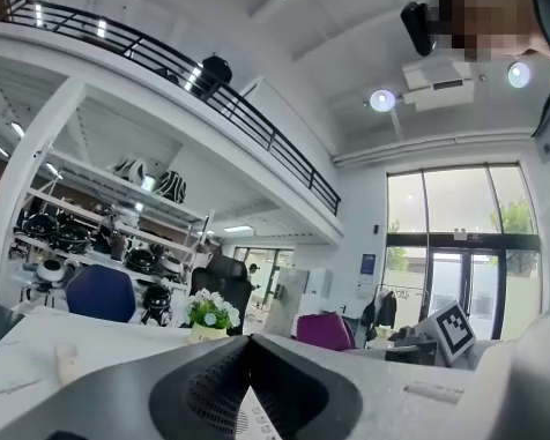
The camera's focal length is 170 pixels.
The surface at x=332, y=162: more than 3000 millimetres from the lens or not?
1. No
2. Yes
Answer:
2.
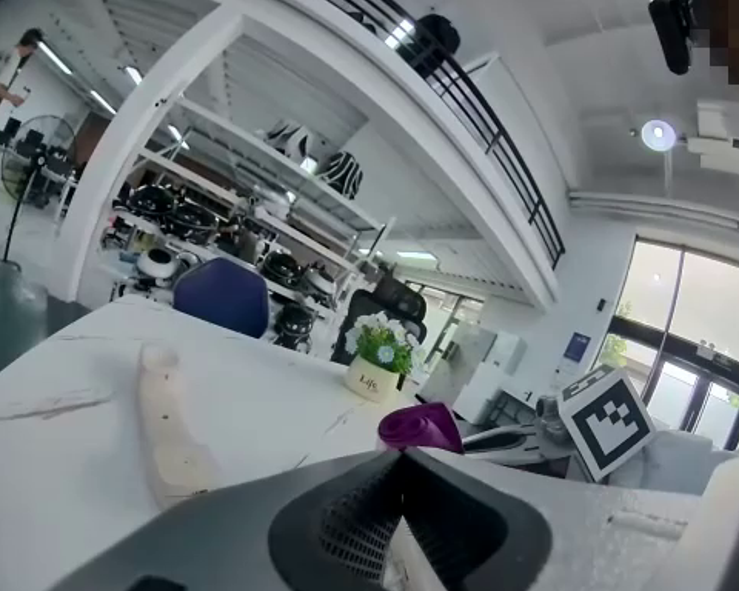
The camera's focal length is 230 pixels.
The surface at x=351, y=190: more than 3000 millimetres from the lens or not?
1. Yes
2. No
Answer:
2.
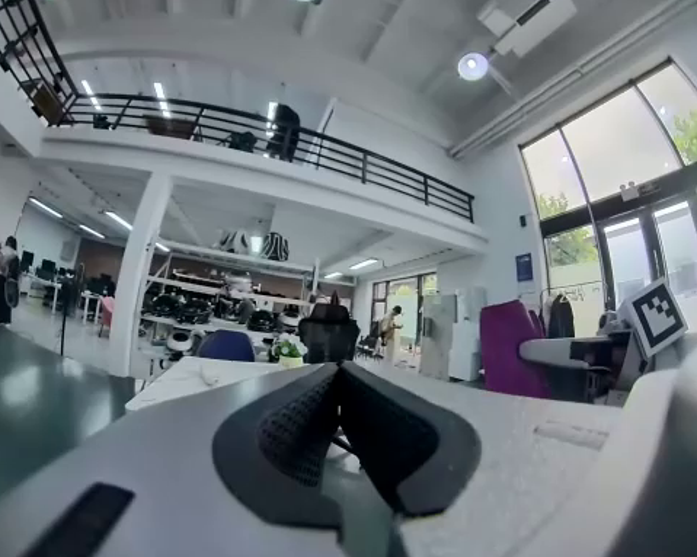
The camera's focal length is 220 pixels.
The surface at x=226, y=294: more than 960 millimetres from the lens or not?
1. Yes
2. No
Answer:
1.
